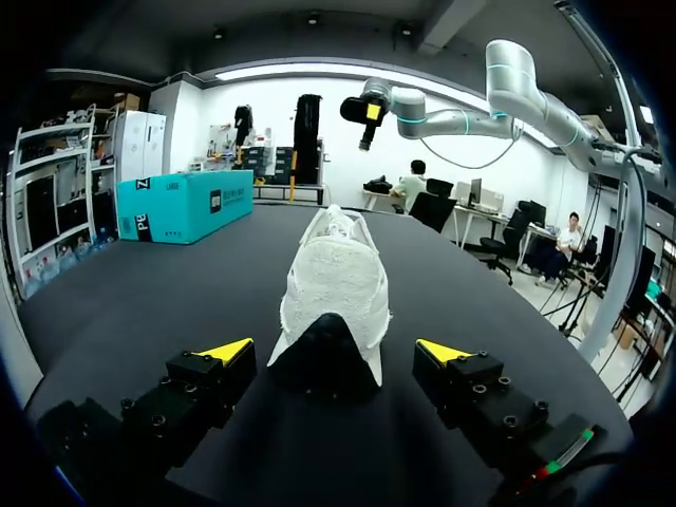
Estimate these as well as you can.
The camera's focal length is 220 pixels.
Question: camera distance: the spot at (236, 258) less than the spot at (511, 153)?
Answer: Yes

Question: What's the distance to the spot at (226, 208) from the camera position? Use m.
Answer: 0.56

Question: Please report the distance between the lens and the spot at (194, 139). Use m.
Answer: 2.79

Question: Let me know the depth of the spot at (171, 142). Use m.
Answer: 2.26

